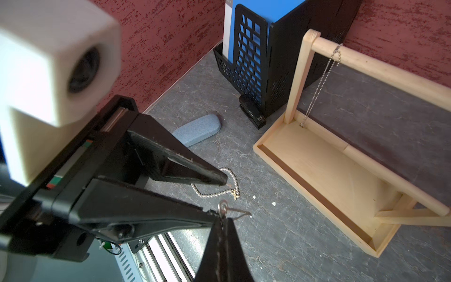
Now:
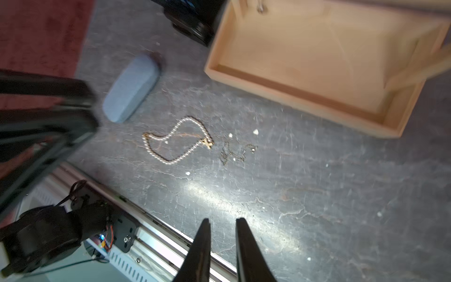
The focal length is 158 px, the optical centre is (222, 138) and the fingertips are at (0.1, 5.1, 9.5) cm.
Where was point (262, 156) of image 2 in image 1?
[272, 224]
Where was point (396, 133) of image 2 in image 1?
[375, 254]
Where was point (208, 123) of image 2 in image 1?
[240, 180]
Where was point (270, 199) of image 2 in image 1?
[269, 263]
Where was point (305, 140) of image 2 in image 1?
[308, 227]
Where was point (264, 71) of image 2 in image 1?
[292, 164]
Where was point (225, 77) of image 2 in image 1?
[264, 155]
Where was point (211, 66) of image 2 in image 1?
[257, 145]
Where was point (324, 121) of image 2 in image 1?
[326, 220]
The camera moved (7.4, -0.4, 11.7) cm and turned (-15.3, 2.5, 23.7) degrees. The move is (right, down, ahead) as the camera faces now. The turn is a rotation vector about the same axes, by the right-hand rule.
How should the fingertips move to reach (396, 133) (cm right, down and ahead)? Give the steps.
Match in image 1: (375, 254)
Lens distortion: small
With the camera's turn undone = (375, 254) rotated by (15.3, -2.5, -23.7) degrees = (370, 139)
Parallax in x = 370 - 396 = -26 px
Pixels from centre = 370 - 222 = 148 px
Depth = (focal length * move right - pixels from centre * move ahead) / parallax = (158 * 7.4 - 148 * 11.7) / (-26) = (1169.2 - 1731.6) / (-26) = -562.4 / (-26) = 21.6 cm
Right of the camera ≈ 23.8 cm
Down from the camera ≈ -0.5 cm
From the fingertips = (right, down, depth) - fingertips = (23.8, -0.5, 21.6) - (0.1, 5.1, 9.5) = (23.7, -5.6, 12.1) cm
Between the fingers? no
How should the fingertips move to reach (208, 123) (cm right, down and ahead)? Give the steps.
Match in image 1: (240, 180)
Lens distortion: small
With the camera's turn undone = (240, 180) rotated by (15.3, -2.5, -23.7) degrees = (239, 129)
Parallax in x = 239 - 208 = 31 px
Pixels from centre = 239 - 222 = 17 px
Depth = (focal length * move right - pixels from centre * move ahead) / parallax = (158 * 7.4 - 17 * 11.7) / 31 = (1169.2 - 198.9) / 31 = 970.3 / 31 = 31.3 cm
Right of the camera ≈ -2.8 cm
Down from the camera ≈ -2.7 cm
From the fingertips = (right, down, depth) - fingertips = (-2.8, -2.7, 31.3) - (0.1, 5.1, 9.5) = (-2.9, -7.8, 21.8) cm
Between the fingers? no
